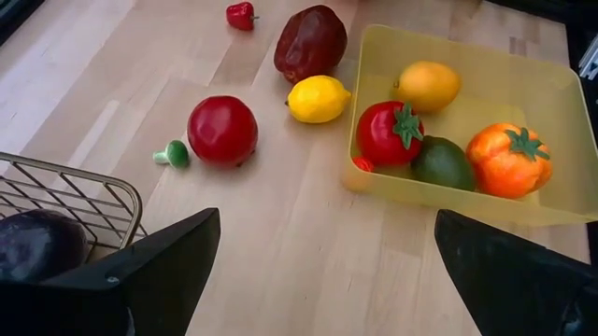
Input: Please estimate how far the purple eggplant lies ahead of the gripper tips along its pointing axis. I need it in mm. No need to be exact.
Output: 88 mm
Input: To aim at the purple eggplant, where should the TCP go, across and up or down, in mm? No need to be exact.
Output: 196 mm to the left, 62 mm down
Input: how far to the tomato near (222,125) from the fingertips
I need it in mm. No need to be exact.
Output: 201 mm
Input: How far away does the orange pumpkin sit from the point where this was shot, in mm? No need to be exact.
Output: 300 mm
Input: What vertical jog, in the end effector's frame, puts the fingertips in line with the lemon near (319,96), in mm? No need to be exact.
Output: 20 mm up
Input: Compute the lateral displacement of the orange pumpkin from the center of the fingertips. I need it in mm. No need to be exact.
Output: 195 mm to the right
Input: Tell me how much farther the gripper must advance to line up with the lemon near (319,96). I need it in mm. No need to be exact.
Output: 230 mm
